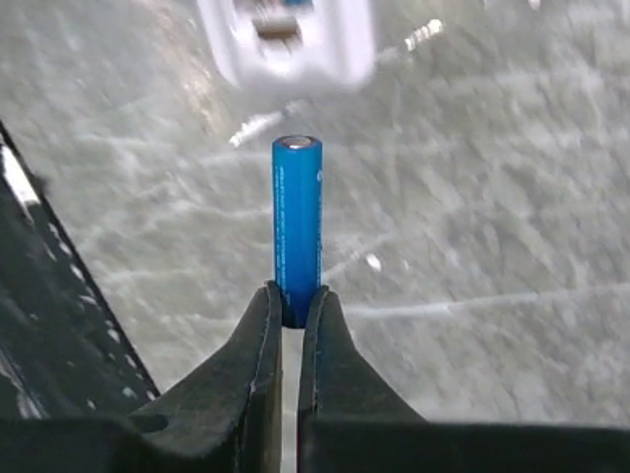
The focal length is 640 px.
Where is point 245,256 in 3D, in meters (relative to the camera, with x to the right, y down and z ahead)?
(-0.035, 0.010, 0.321)

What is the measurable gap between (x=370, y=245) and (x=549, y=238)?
86 mm

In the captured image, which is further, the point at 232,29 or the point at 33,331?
the point at 33,331

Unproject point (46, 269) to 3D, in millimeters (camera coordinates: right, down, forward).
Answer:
(-140, 17, 333)

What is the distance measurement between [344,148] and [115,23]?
0.413 feet

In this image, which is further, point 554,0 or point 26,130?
point 26,130

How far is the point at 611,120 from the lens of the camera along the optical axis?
0.950 ft

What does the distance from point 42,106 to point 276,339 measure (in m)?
0.26

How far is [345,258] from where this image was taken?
0.32 meters

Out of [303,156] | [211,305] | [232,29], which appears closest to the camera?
[303,156]

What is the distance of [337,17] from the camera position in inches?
6.52

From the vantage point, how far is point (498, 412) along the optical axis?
32.2 cm

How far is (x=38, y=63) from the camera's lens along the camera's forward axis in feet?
1.03

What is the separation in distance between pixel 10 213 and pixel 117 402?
11.4cm

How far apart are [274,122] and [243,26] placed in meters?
0.14

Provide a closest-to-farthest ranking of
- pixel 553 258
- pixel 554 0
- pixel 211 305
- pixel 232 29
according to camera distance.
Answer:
pixel 232 29, pixel 554 0, pixel 553 258, pixel 211 305

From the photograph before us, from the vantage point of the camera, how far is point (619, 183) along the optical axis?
294 millimetres

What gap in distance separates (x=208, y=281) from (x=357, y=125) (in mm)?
108

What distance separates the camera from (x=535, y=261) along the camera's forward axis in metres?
0.30

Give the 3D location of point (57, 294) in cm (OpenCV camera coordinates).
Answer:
(-13.5, 3.0, 33.5)

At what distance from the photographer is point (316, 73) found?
0.18m

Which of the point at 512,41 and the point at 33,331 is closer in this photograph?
the point at 512,41

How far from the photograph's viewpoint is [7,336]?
1.120 feet
